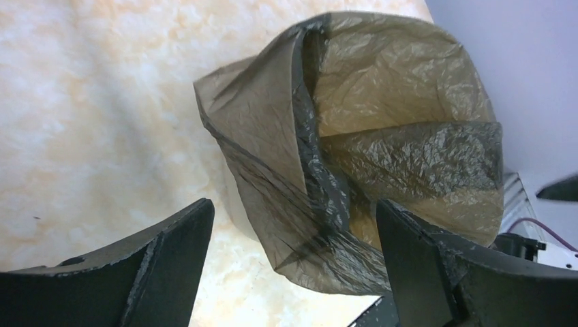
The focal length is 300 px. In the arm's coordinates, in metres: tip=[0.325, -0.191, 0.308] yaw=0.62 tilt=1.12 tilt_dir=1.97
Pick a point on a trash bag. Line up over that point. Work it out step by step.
Trash bag: at (347, 117)
Going straight down, the gripper lands at: (253, 208)
Error right in the picture: about 0.130 m
Error up in the picture: about 0.110 m
Picture right, in the arm's axes = (cos(yaw), sin(yaw)) = (cos(0.62), sin(0.62)) = (0.814, 0.581)
Picture up, in the arm's axes = (-sin(yaw), cos(yaw)) = (-0.581, 0.814)
Move = error right * picture right + error up * picture up = 0.130 * (0.814, 0.581) + 0.110 * (-0.581, 0.814) = (0.042, 0.165) m
New position = tip + move = (0.325, -0.191) + (0.042, 0.165) = (0.367, -0.026) m
Distance to move = sqrt(0.042^2 + 0.165^2) = 0.170 m
Already lined up (within 0.02 m)? 0.170 >= 0.02, so no
